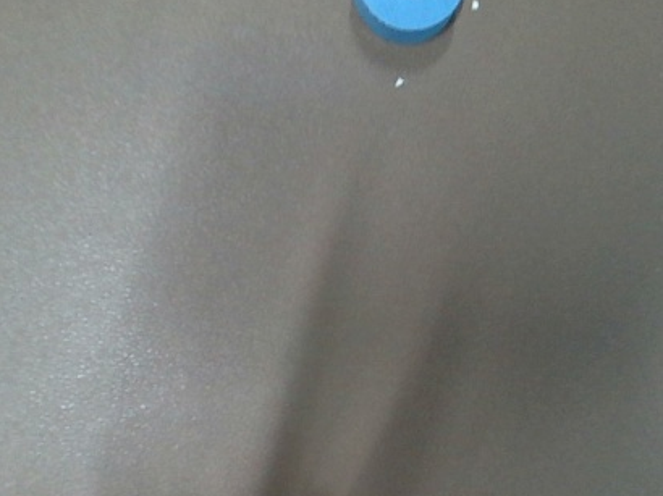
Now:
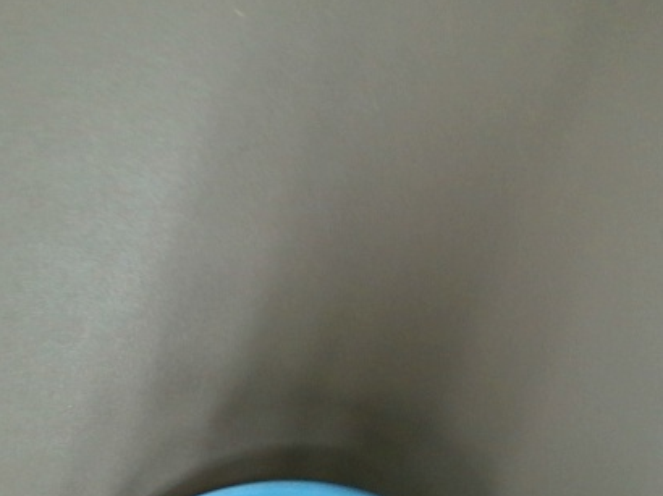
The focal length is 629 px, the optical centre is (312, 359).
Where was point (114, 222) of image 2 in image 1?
out of view
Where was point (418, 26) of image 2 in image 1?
out of view
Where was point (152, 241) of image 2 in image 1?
out of view
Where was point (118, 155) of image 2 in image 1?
out of view
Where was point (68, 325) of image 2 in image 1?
out of view
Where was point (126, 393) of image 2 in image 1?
out of view
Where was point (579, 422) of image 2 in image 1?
out of view
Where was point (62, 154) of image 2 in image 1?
out of view
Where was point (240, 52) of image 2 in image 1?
out of view
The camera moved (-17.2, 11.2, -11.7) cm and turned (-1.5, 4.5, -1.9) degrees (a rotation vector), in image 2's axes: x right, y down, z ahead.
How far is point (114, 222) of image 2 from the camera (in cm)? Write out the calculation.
Same point in image 1: out of view, so can't triangulate
Depth by eye ≈ 24.6 cm
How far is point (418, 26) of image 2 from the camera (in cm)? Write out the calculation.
Same point in image 1: out of view, so can't triangulate
Depth by eye ≈ 25.0 cm
